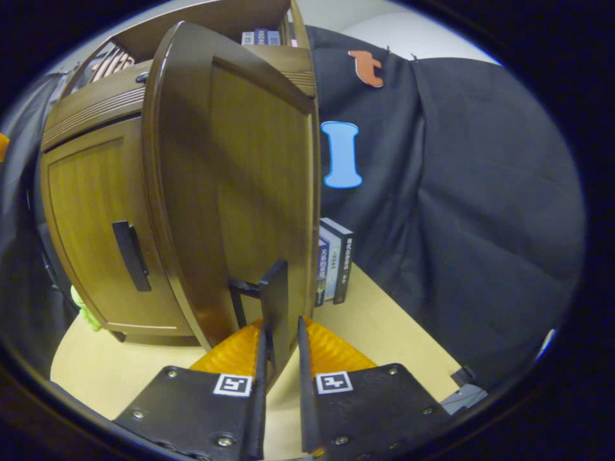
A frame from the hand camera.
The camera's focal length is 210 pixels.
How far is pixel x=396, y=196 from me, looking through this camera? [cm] 93.2 centimeters.
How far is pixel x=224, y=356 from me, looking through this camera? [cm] 8.2 centimeters.
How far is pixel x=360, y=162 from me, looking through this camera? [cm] 83.4 centimeters.
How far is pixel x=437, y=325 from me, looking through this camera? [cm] 78.1 centimeters.
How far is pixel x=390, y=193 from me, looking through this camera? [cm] 91.5 centimeters.
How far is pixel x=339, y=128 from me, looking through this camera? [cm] 75.3 centimeters.
